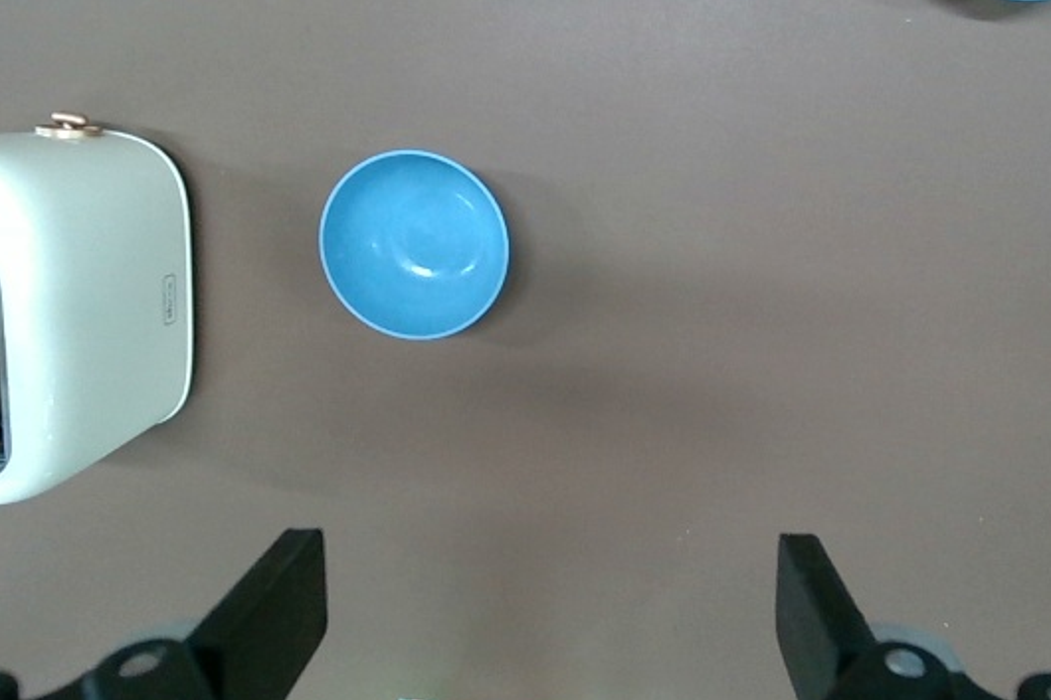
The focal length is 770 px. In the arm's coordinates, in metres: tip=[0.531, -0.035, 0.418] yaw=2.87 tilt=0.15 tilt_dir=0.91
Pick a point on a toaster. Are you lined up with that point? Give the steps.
Toaster: pixel (76, 206)
Going straight down, the gripper lands at: (621, 214)
Error right in the image ≈ -0.332 m
Error up in the image ≈ 0.032 m
Image right, in the arm's axes = (cos(yaw), sin(yaw)) = (cos(2.87), sin(2.87)) = (-0.963, 0.268)
Image up, in the arm's axes = (-sin(yaw), cos(yaw)) = (-0.268, -0.963)
Move = error right × image right + error up × image up = -0.332 × (-0.963, 0.268) + 0.032 × (-0.268, -0.963) = (0.311, -0.120) m
Target = tip + move = (0.531, -0.035) + (0.311, -0.120) = (0.842, -0.155) m
Length of the move = √(0.311² + (-0.120)²) = 0.333 m
Lined up (within 0.02 m)? 0.333 ≥ 0.02, so no
